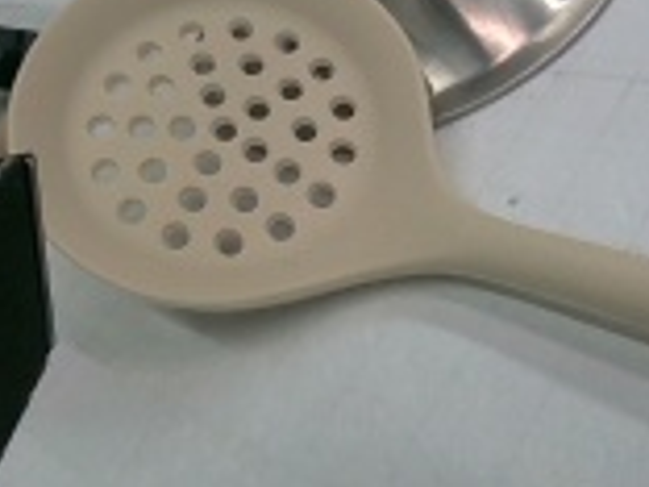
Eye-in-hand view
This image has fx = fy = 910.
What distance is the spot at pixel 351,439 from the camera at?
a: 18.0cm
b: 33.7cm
a
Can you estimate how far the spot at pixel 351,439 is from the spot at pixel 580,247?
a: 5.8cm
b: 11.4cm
a
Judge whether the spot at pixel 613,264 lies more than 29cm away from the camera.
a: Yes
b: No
b
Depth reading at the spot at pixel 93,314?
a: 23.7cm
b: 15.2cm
a
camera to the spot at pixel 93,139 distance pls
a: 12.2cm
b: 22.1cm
b
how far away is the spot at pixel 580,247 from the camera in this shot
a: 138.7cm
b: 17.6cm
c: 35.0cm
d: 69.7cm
b
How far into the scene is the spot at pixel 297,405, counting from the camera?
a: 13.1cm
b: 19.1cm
b
